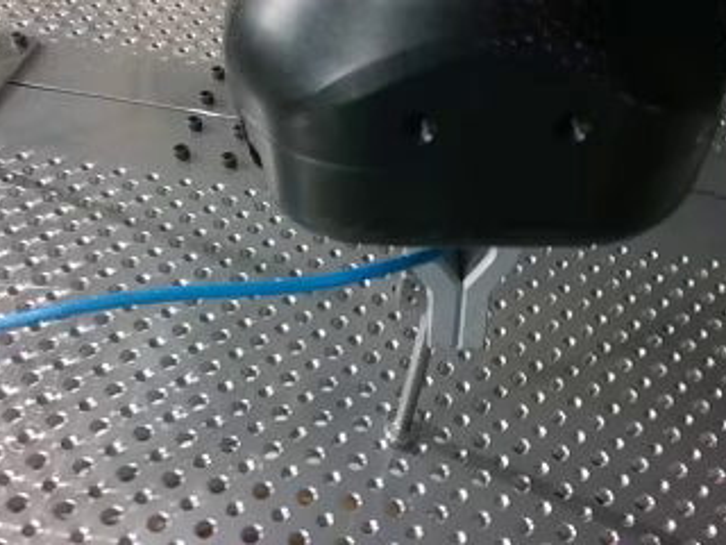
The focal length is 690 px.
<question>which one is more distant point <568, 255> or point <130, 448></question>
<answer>Point <568, 255>.</answer>
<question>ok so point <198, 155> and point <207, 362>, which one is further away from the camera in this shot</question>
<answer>Point <198, 155>.</answer>
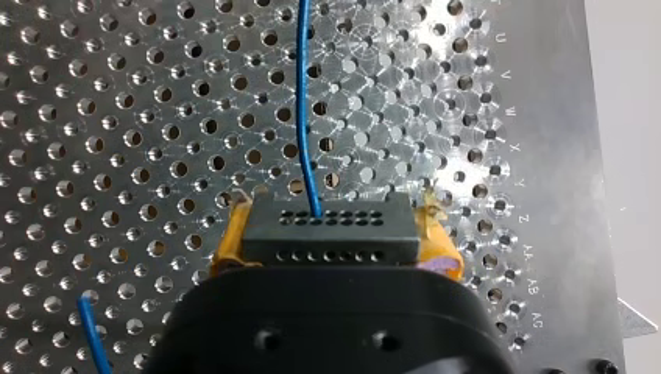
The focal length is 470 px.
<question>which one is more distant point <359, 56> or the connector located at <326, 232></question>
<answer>Point <359, 56>.</answer>
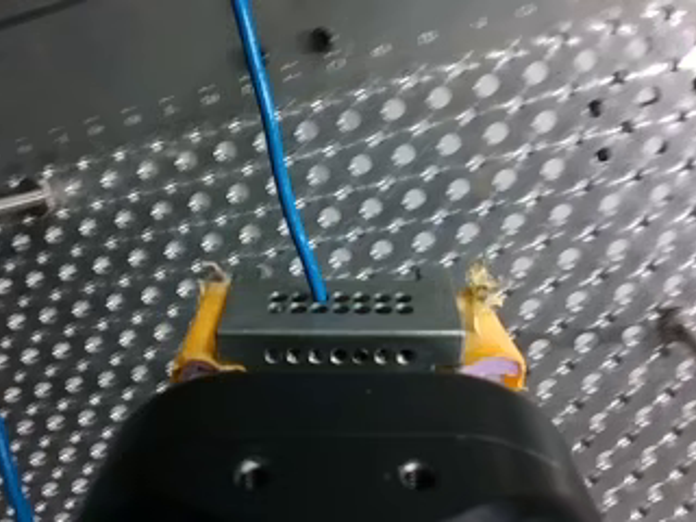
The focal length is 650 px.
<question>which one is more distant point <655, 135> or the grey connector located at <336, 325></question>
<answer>Point <655, 135>.</answer>
